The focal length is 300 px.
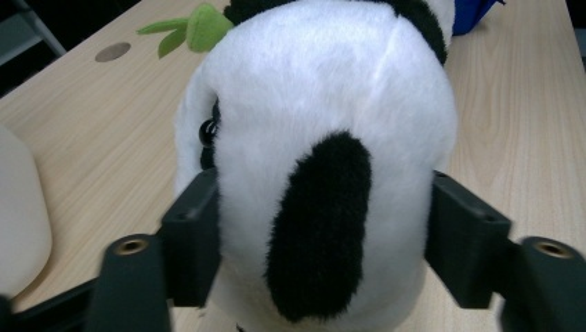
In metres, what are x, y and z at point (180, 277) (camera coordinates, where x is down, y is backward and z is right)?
(0.025, -0.068, -0.026)

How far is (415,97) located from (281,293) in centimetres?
6.9

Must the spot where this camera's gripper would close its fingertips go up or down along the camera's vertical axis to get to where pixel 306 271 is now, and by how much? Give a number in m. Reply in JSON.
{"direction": "down", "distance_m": 0.018}

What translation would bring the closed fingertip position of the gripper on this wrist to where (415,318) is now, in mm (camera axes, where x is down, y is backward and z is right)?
(70, -38, 53)

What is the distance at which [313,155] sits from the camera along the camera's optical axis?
0.073 m

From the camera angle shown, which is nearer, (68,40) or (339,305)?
(339,305)

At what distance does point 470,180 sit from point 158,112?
0.279 meters

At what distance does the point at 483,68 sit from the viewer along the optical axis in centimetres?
26.3

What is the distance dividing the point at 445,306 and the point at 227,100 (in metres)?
0.150

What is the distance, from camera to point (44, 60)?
5.788 feet

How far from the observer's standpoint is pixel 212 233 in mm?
77

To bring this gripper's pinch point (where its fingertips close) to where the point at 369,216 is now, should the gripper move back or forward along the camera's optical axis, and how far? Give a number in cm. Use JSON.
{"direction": "back", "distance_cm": 3.8}

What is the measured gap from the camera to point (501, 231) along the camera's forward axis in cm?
6.5

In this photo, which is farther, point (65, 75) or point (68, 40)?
point (68, 40)

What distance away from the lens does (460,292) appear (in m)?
0.072

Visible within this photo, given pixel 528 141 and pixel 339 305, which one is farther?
pixel 528 141

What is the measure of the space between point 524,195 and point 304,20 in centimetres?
17.7

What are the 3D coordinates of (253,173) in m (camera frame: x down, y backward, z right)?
(0.002, -0.078, -0.010)

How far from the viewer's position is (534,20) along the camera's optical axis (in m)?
0.296

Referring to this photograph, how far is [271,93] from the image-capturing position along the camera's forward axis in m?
0.082

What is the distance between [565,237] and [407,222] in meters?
0.149

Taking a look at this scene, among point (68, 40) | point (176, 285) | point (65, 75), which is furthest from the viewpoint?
point (68, 40)

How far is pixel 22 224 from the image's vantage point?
189 mm

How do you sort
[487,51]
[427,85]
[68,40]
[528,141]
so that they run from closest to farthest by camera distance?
[427,85] → [528,141] → [487,51] → [68,40]

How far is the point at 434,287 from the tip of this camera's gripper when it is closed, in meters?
0.099

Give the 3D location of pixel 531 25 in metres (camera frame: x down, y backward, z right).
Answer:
(-0.137, -0.291, 0.233)

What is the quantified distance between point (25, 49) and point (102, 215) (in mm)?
2031
